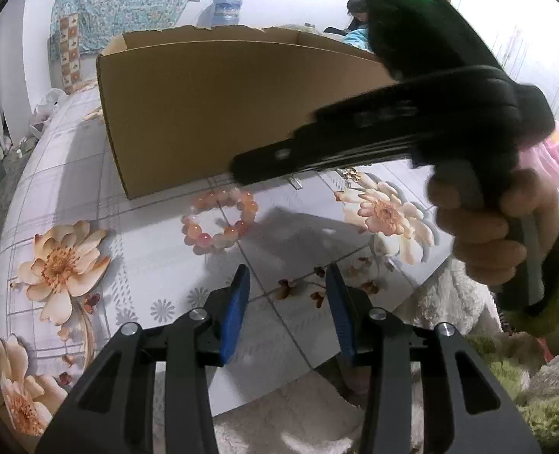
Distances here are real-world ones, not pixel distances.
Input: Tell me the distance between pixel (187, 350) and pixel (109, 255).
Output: about 10.9 centimeters
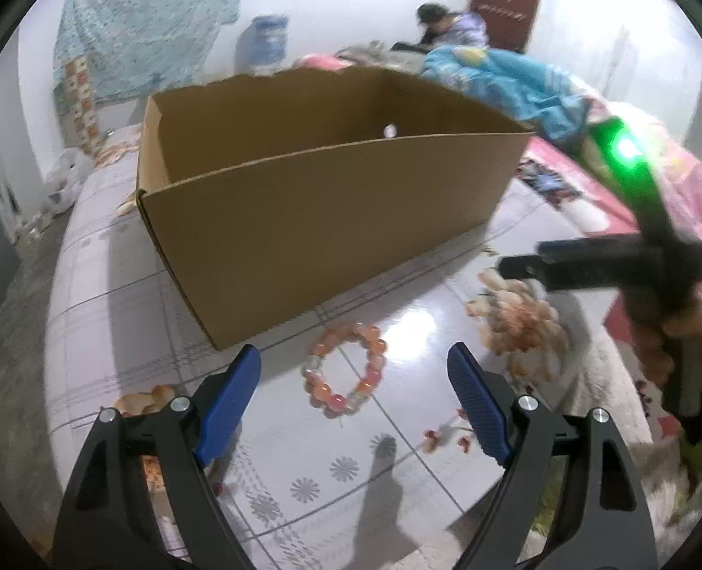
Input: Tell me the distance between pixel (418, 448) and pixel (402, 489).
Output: about 2.6 centimeters
